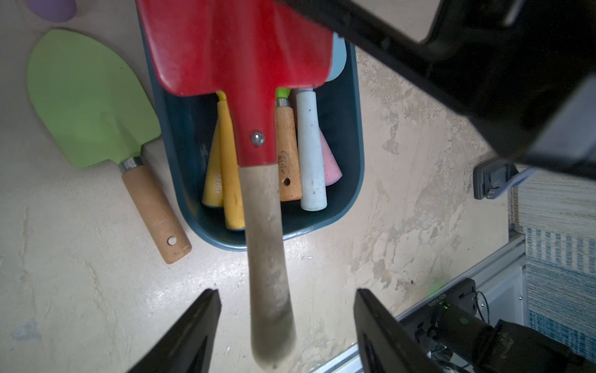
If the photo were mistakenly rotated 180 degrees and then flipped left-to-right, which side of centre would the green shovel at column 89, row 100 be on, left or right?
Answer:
left
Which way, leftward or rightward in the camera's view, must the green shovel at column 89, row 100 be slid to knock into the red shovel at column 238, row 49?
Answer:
rightward
